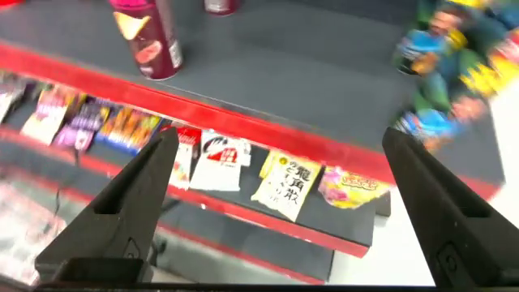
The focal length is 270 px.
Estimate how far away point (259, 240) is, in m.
1.107
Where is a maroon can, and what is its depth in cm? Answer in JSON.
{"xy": [143, 15], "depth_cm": 30.5}
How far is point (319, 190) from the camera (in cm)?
77.4
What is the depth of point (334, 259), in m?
1.206
